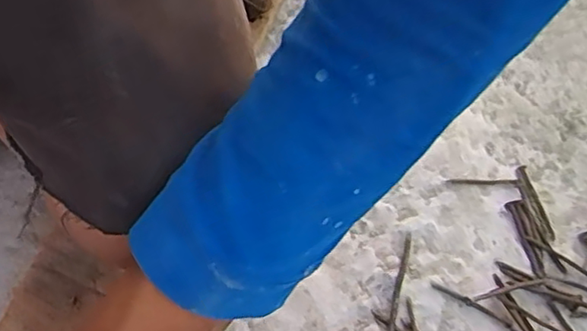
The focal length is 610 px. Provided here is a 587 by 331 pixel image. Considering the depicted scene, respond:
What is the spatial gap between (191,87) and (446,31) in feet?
0.305

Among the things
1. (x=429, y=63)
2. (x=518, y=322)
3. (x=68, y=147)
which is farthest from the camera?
(x=518, y=322)

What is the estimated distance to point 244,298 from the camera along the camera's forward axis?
197 mm

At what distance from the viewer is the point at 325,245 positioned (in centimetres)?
21.2

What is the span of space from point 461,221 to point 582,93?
137mm

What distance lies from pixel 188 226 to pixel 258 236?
0.077 ft

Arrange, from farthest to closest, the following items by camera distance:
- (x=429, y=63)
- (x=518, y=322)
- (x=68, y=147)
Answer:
(x=518, y=322) → (x=68, y=147) → (x=429, y=63)

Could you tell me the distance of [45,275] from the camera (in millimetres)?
294

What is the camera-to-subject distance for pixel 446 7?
17.1cm

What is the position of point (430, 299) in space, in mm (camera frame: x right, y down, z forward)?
(78, 80, 371)

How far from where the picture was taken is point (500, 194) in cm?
40.7

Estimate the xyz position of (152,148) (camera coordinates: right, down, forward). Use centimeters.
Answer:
(-5.1, -0.6, 21.3)

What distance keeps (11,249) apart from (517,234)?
1.010ft

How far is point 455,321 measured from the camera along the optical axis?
36.7 cm

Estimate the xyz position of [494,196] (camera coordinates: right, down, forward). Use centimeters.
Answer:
(12.1, 2.1, 40.6)

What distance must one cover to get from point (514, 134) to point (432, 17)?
285mm

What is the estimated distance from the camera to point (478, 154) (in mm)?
419

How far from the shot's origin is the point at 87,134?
8.41 inches

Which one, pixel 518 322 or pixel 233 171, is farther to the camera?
pixel 518 322

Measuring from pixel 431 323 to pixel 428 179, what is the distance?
90 mm

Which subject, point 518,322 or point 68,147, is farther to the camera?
point 518,322

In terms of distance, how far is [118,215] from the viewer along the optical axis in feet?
0.703

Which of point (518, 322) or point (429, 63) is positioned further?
point (518, 322)
